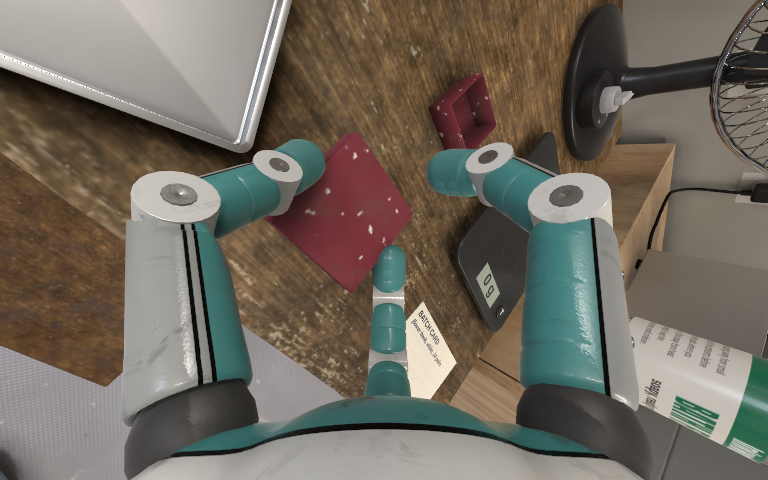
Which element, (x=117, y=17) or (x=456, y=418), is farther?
(x=117, y=17)

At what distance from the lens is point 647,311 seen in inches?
20.72

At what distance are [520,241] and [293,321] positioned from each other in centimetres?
28.9

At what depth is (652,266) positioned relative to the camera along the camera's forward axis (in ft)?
1.89

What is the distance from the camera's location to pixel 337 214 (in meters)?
0.13

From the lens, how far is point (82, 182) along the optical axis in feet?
0.43

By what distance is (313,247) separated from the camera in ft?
0.42

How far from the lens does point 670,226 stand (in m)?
0.75

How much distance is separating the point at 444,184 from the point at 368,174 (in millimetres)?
40

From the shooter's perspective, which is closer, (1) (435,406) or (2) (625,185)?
(1) (435,406)

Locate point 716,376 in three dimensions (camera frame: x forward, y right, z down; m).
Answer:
(0.345, 0.395, 0.162)

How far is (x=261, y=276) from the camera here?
7.44 inches

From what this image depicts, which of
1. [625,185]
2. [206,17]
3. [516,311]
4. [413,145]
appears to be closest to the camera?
[206,17]

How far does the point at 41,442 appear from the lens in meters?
0.67

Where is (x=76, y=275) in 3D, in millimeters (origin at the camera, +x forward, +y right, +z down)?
(348, -368, 43)

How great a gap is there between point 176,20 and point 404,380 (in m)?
0.19

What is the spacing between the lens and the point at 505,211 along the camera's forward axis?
0.09 m

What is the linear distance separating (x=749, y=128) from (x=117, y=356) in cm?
109.1

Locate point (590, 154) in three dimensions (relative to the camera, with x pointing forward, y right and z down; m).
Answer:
(0.451, 0.321, -0.133)

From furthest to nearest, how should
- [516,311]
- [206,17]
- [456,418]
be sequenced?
[516,311] > [206,17] > [456,418]

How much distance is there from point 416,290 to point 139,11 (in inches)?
10.28

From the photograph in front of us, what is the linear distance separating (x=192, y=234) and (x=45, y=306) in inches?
17.80

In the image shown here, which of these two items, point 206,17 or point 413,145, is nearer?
point 206,17
